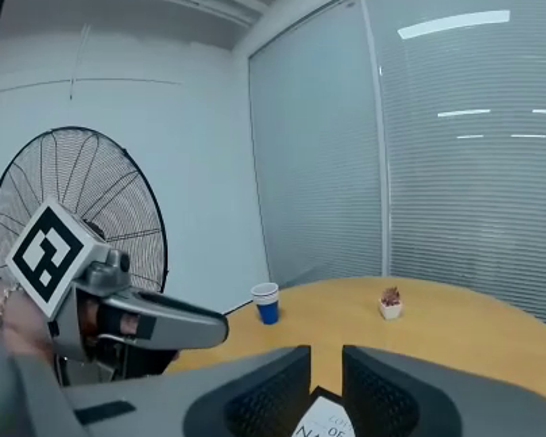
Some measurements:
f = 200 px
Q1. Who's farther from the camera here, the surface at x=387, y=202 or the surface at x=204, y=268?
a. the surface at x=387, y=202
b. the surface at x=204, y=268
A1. b

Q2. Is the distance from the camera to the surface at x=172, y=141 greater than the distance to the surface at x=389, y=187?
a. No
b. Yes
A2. b

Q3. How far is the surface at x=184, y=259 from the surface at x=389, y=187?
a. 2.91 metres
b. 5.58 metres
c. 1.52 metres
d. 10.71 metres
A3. c

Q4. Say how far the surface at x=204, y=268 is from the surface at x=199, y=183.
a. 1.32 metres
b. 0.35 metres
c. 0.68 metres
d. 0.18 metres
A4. c

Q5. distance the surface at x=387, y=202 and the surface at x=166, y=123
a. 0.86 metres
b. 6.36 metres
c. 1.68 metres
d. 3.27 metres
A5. c

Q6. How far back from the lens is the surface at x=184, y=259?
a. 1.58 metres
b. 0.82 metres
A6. a

